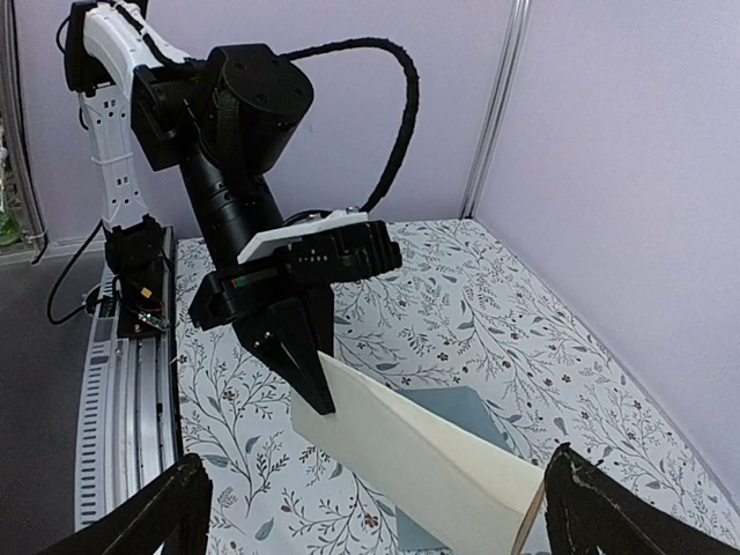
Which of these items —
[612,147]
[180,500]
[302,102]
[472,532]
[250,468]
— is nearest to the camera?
[180,500]

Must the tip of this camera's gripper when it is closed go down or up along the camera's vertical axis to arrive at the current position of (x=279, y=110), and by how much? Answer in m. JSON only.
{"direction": "up", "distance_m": 0.140}

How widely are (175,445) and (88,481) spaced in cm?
11.9

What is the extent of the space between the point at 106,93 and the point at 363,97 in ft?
1.649

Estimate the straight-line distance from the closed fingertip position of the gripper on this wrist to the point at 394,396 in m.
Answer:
0.100

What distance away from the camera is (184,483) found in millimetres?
80

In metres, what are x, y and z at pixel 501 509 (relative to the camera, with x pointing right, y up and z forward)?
(0.054, -0.098, 0.139)

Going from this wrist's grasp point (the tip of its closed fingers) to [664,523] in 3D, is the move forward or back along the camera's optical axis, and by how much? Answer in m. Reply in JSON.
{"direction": "back", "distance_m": 0.044}

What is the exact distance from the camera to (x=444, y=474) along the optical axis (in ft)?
0.540

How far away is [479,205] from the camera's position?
38.96 inches

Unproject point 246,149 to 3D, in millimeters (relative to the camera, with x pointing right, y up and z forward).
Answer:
(-71, 71, 210)

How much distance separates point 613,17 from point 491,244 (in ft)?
1.868

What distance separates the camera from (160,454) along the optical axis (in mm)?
376

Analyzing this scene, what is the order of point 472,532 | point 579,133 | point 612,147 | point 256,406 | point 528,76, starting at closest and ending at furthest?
point 472,532
point 256,406
point 612,147
point 579,133
point 528,76

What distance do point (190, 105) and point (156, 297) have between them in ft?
1.332

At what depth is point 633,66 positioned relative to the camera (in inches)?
20.71

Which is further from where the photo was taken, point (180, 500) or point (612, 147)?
point (612, 147)

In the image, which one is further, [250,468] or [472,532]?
[250,468]

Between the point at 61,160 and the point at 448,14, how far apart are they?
0.820 metres

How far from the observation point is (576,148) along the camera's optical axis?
685 mm

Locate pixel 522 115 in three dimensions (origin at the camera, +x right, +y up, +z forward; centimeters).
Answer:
(34.2, 36.2, 80.2)

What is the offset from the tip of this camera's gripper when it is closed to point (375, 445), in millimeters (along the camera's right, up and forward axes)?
(1, -44, 115)

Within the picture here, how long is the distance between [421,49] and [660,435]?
84.7cm

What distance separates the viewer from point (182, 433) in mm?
416

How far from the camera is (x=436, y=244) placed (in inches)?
33.40

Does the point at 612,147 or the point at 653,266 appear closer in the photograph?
the point at 653,266

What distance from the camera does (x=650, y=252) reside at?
56.5cm
